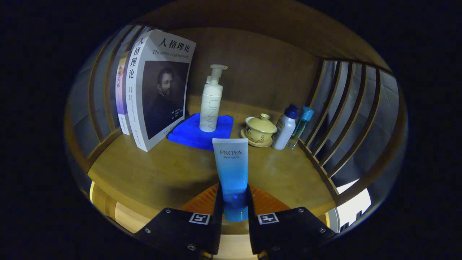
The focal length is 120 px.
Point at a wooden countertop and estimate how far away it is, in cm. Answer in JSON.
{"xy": [155, 176], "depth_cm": 15.2}
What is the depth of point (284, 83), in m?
0.306
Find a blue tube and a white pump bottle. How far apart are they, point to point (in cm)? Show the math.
Blue tube: pixel (231, 170), depth: about 11.2 cm
White pump bottle: pixel (211, 101), depth: about 23.3 cm
Gap across the image: about 12.8 cm
Depth gap = 23.3 - 11.2 = 12.1 cm
Total distance = sqrt(gap across the image^2 + depth gap^2) = sqrt(12.8^2 + 12.1^2) = 17.6 cm
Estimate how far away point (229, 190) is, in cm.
11.7
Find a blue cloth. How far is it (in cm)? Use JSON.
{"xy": [198, 134], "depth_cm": 24.9}
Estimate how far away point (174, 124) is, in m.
0.271
